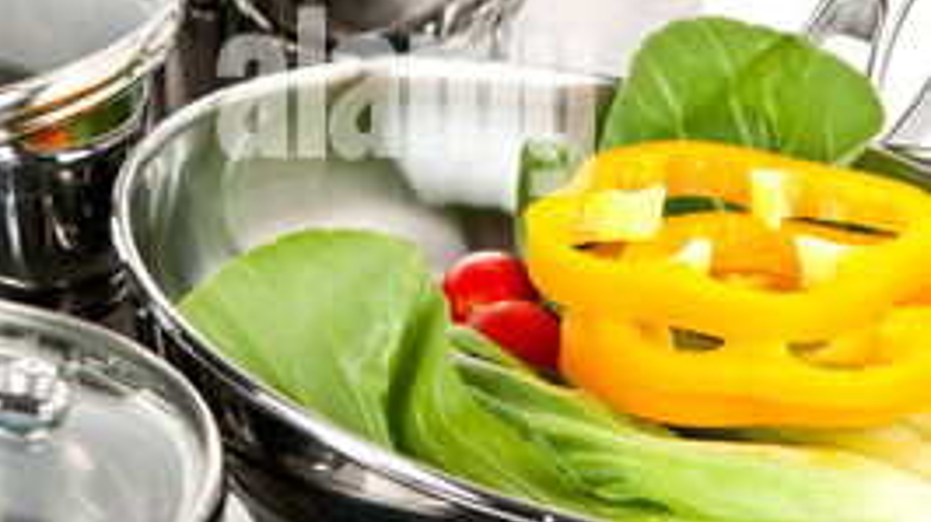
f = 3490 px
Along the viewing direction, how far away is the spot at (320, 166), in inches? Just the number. 33.4
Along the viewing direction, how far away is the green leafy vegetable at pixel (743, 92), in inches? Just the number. 34.0
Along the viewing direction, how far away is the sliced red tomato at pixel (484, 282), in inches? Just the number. 32.4
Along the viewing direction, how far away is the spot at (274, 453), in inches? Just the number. 28.2
